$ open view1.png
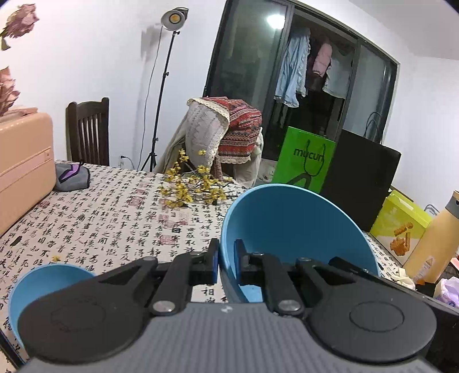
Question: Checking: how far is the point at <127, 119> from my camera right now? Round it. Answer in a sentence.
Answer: The point at <127, 119> has a depth from the camera of 1.6 m.

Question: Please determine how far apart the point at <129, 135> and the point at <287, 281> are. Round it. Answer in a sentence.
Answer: Going straight from the point at <129, 135> to the point at <287, 281> covers 1.9 m.

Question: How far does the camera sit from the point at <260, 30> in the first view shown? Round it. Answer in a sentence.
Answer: Measured from the camera, the point at <260, 30> in the first view shown is 1.7 m away.

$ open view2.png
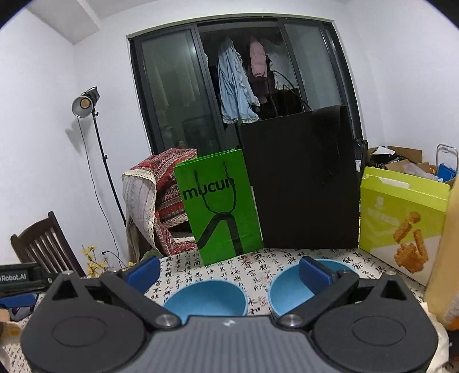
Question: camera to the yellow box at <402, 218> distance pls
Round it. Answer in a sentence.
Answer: Judging by eye, the yellow box at <402, 218> is 0.3 m from the camera.

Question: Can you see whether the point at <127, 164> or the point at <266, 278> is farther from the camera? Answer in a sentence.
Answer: Of the point at <127, 164> and the point at <266, 278>, the one farther from the camera is the point at <127, 164>.

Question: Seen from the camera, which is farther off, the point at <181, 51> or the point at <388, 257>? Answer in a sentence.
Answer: Comparing how far the point at <181, 51> and the point at <388, 257> are from the camera, the farther is the point at <181, 51>.

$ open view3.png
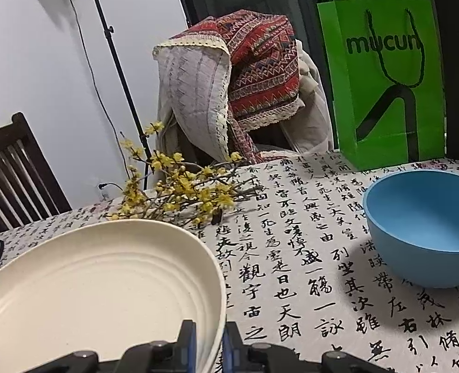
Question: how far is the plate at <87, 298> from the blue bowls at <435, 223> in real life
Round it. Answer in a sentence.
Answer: The distance separating the blue bowls at <435, 223> and the plate at <87, 298> is roughly 0.4 m.

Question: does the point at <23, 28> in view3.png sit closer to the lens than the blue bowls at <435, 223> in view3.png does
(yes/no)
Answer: No

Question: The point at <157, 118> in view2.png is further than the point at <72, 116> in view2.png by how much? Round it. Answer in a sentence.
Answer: Along the viewing axis, the point at <157, 118> in view2.png lies beyond the point at <72, 116> in view2.png by 0.4 m.

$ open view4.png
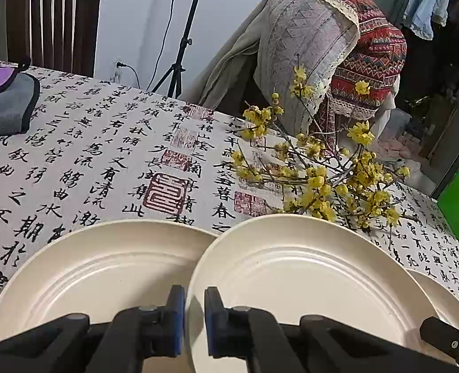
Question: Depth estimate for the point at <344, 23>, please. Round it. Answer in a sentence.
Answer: The camera's distance to the point at <344, 23> comes out to 0.8 m.

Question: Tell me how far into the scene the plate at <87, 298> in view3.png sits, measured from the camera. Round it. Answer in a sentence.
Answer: Judging by eye, the plate at <87, 298> in view3.png is 0.2 m from the camera.

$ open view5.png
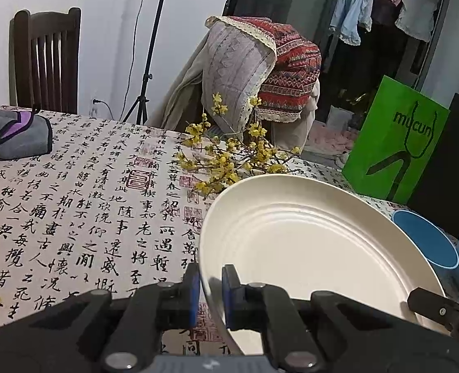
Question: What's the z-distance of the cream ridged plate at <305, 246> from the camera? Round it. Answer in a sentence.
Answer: Seen from the camera, the cream ridged plate at <305, 246> lies at a depth of 0.2 m.

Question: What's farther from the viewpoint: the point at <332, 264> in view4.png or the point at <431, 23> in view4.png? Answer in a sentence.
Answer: Comparing the point at <332, 264> in view4.png with the point at <431, 23> in view4.png, the object at greater depth is the point at <431, 23> in view4.png.

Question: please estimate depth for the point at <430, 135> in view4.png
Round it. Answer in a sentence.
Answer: The point at <430, 135> in view4.png sits 3.4 m from the camera.

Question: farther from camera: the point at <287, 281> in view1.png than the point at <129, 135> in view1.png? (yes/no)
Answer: No

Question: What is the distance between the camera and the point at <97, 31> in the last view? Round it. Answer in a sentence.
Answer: The picture puts the point at <97, 31> in the last view at a depth of 1.3 m.

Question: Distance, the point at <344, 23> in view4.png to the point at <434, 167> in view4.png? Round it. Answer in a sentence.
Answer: distance from the point at <344, 23> in view4.png to the point at <434, 167> in view4.png is roughly 3.2 m

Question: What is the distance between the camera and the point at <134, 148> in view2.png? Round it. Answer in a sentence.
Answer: Relative to the camera, the point at <134, 148> in view2.png sits at a depth of 1.7 m.

